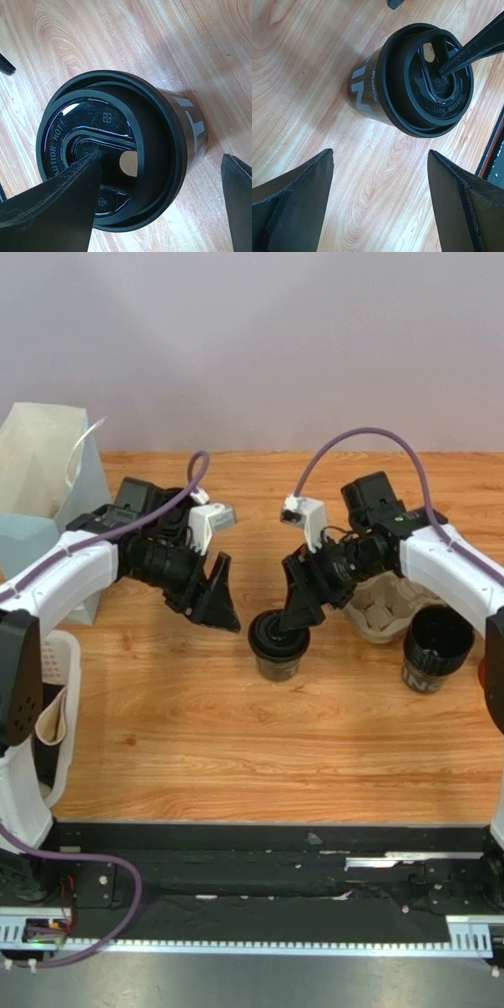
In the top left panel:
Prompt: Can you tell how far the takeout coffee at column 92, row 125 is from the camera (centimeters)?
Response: approx. 15.1 centimeters

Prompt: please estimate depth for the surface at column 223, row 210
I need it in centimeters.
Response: approx. 22.9 centimeters

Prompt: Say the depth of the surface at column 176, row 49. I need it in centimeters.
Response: approx. 23.7 centimeters

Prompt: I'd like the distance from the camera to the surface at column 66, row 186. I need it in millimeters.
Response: approx. 103 millimeters

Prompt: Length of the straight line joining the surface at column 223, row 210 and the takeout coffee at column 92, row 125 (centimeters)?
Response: approx. 14.1 centimeters

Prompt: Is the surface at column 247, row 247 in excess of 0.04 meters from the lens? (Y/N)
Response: Y

